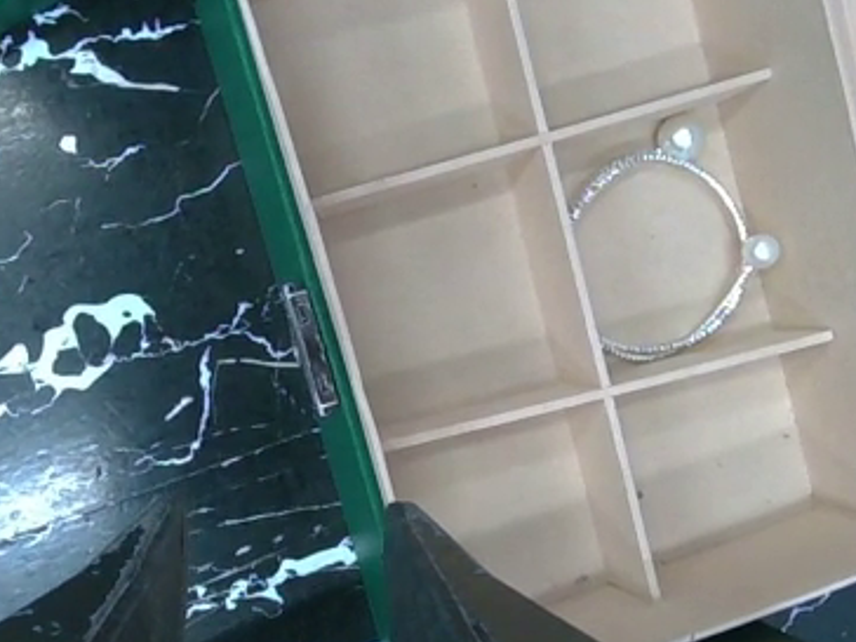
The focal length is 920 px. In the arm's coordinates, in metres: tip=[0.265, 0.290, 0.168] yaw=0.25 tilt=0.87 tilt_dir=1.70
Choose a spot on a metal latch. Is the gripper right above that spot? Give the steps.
Metal latch: at (309, 342)
Spot straight below the gripper: (218, 456)
Gap right in the picture ≈ 0.021 m
Gap up in the picture ≈ 0.034 m
Picture right, in the arm's axes = (cos(yaw), sin(yaw)) = (cos(0.25), sin(0.25)) = (0.969, 0.247)
Picture up, in the arm's axes = (-sin(yaw), cos(yaw)) = (-0.247, 0.969)
Move = gap right × picture right + gap up × picture up = 0.021 × (0.969, 0.247) + 0.034 × (-0.247, 0.969) = (0.012, 0.038) m
New position = tip + move = (0.265, 0.290) + (0.012, 0.038) = (0.277, 0.328) m
Distance to move = √(0.012² + 0.038²) = 0.040 m
Lined up (within 0.02 m)? 0.040 ≥ 0.02, so no
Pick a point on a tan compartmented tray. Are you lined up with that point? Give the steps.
Tan compartmented tray: at (476, 36)
Spot straight below the gripper: (218, 456)
Gap right in the picture ≈ 0.085 m
Gap up in the picture ≈ 0.137 m
Picture right, in the arm's axes = (cos(yaw), sin(yaw)) = (cos(0.25), sin(0.25)) = (0.969, 0.247)
Picture up, in the arm's axes = (-sin(yaw), cos(yaw)) = (-0.247, 0.969)
Move = gap right × picture right + gap up × picture up = 0.085 × (0.969, 0.247) + 0.137 × (-0.247, 0.969) = (0.049, 0.154) m
New position = tip + move = (0.265, 0.290) + (0.049, 0.154) = (0.314, 0.444) m
Distance to move = √(0.049² + 0.154²) = 0.162 m
Lined up (within 0.02 m)? 0.162 ≥ 0.02, so no
